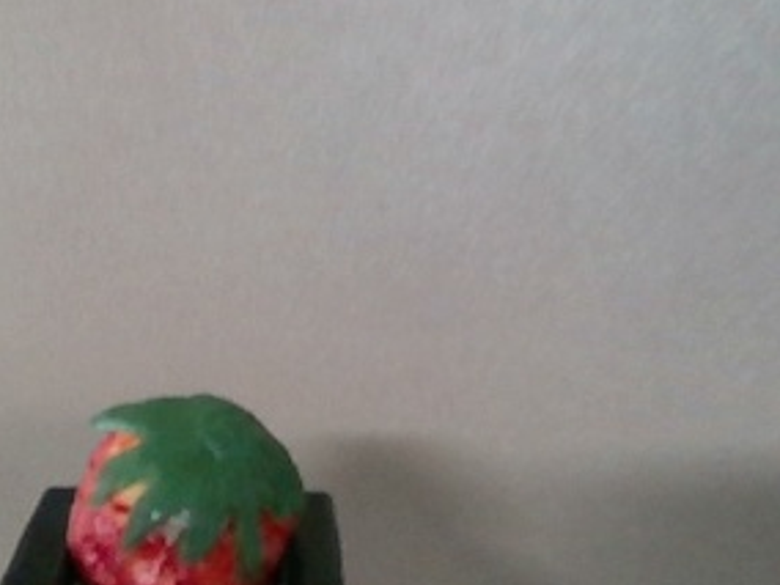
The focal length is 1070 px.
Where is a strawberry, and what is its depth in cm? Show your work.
Pixel: (182, 528)
Edge pixels: (74, 496), (286, 553)
Apparent size = sqrt((286 - 74)**2 + (553 - 496)**2) = 220 px
Real size ~ 2.9 cm
Depth = focal length * real size / apparent size = 1070 * 2.9 / 220 = 14.1 cm
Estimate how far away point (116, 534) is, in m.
0.131
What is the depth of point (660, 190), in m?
0.170
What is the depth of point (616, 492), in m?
0.171
